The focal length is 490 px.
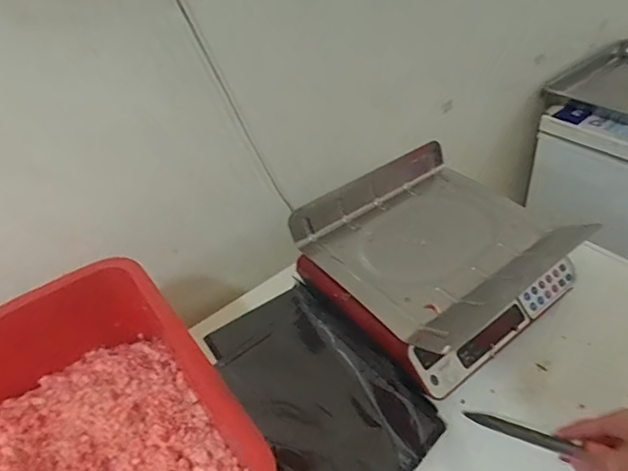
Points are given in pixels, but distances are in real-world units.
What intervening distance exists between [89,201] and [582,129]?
1070 mm

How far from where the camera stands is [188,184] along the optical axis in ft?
2.610

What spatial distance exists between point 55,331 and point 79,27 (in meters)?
0.365

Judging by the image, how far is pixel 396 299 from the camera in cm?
68.0

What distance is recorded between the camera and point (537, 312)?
2.318 ft

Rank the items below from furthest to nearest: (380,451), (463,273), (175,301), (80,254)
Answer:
1. (175,301)
2. (80,254)
3. (463,273)
4. (380,451)

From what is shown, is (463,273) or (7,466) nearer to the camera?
(7,466)

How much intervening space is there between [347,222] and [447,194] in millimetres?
193

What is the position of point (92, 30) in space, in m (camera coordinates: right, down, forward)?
(-0.271, -0.252, 0.625)

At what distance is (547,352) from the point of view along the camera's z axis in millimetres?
683

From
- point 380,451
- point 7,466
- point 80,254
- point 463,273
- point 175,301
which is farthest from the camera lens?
point 175,301

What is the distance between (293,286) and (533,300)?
392 millimetres

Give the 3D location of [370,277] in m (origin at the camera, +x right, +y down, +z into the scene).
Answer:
(0.084, 0.062, 0.711)

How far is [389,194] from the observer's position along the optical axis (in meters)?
0.846

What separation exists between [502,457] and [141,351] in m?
0.455

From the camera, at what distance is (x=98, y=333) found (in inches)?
23.92

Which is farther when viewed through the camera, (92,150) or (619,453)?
(92,150)

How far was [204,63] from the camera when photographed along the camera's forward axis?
2.210 ft

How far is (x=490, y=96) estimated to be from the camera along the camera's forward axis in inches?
51.58

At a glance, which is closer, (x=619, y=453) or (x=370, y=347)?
(x=619, y=453)

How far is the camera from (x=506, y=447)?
1.884 feet

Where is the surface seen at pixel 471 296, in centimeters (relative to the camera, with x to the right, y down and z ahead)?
(21.7, 8.4, 65.3)

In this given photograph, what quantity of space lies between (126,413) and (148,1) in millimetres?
481
